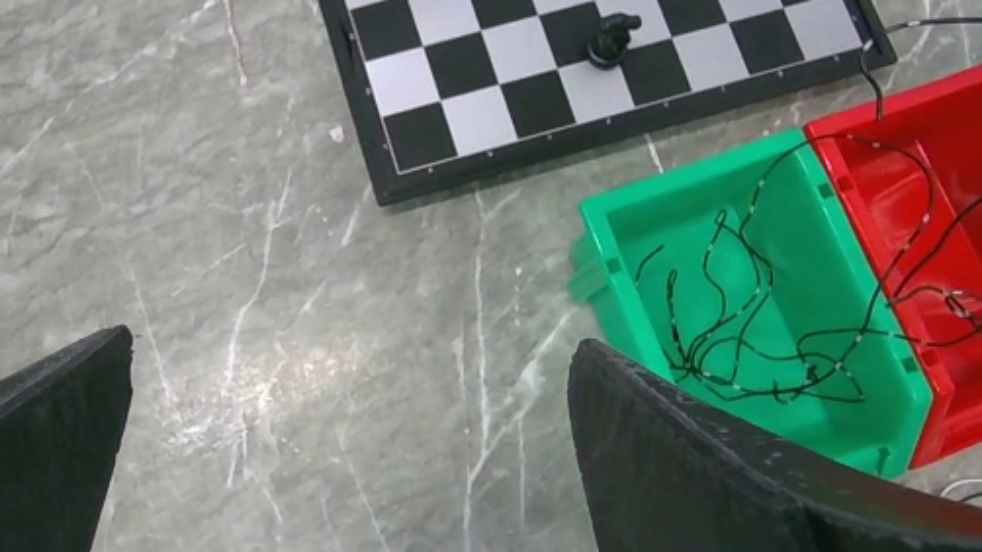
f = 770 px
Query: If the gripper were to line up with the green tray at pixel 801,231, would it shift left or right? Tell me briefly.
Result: That's right.
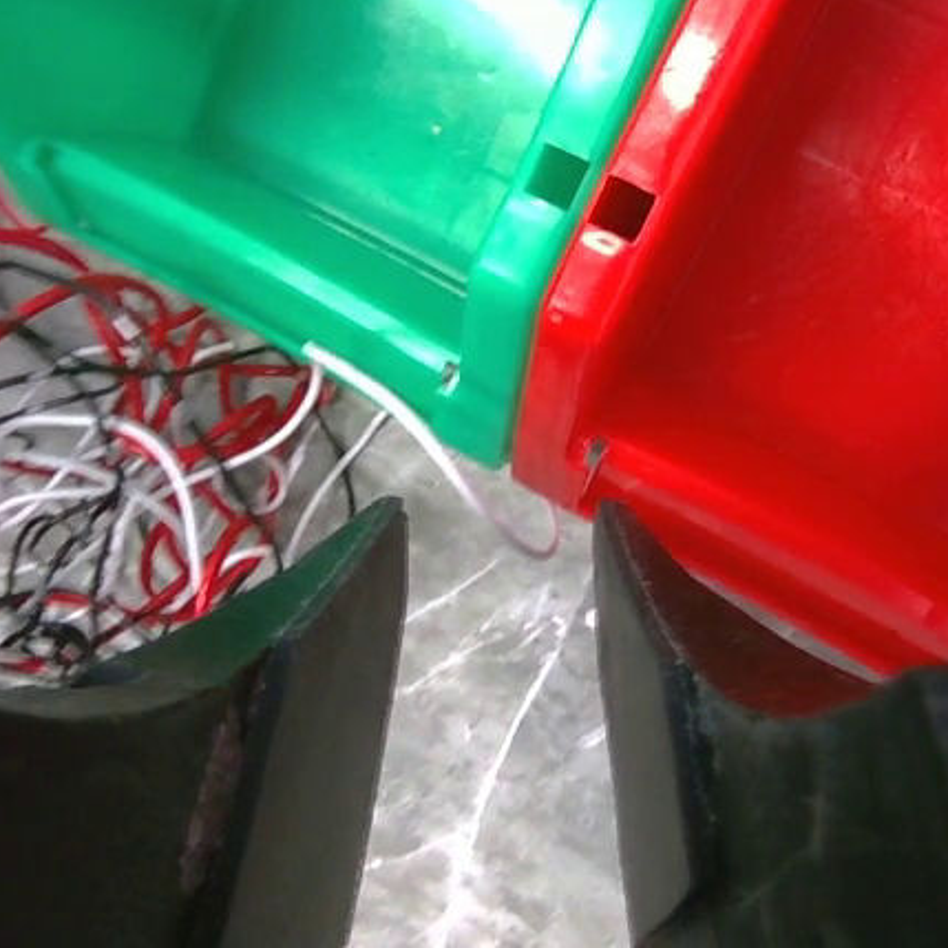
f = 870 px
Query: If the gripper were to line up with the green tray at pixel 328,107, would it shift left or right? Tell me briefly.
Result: That's left.
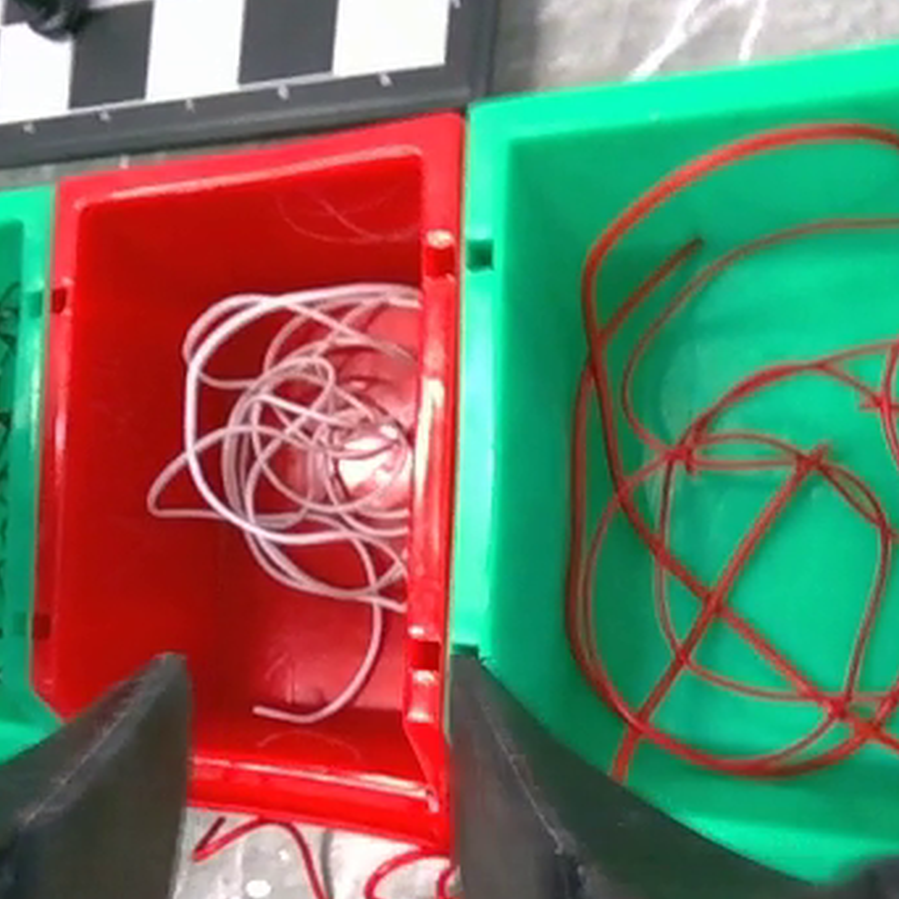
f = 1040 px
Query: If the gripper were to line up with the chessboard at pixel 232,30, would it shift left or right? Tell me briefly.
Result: That's left.
